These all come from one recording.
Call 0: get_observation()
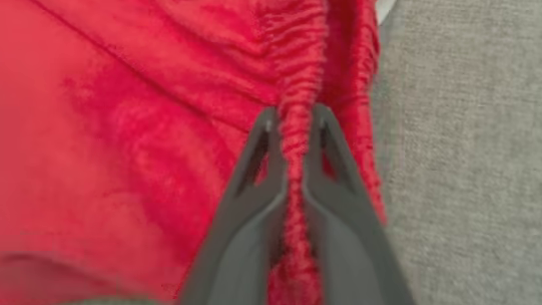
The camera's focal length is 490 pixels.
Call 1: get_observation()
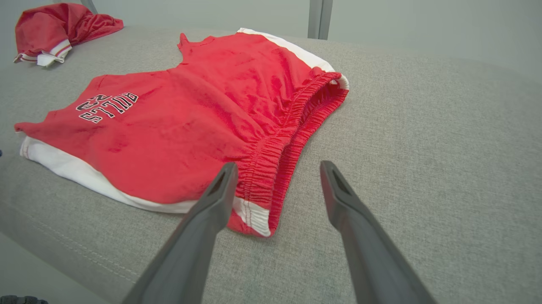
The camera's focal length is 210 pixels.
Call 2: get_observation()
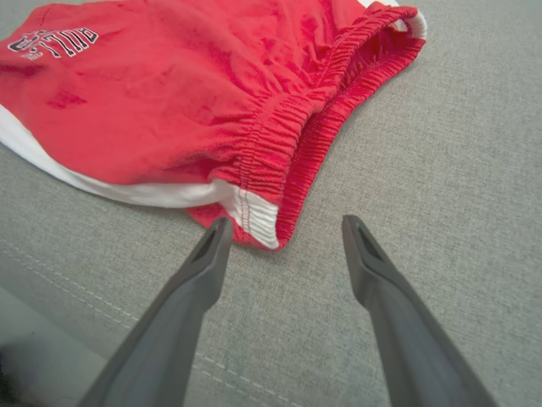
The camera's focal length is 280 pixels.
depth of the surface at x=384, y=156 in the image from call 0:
0.131 m
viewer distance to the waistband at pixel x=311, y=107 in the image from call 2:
0.122 m
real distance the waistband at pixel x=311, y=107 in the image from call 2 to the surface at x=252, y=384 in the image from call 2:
0.122 m
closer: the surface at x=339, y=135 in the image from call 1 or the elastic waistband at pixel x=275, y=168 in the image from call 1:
the elastic waistband at pixel x=275, y=168 in the image from call 1
